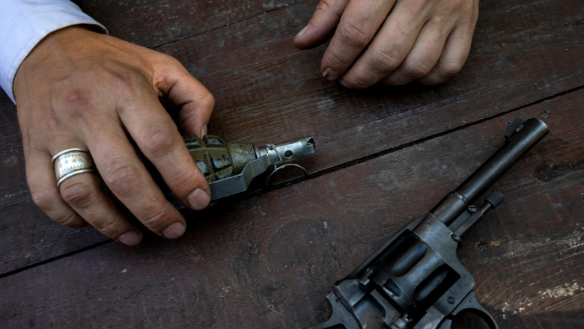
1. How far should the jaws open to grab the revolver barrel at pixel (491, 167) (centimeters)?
1.4 cm.
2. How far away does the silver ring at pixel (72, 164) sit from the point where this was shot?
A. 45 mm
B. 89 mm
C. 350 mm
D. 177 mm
C
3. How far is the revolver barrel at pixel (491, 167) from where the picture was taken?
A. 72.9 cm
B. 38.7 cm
B
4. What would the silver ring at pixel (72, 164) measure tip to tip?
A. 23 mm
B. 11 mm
A
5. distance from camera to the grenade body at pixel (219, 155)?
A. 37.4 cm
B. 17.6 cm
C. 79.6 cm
A
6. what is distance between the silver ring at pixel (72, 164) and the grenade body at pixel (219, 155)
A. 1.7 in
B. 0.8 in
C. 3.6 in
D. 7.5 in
C
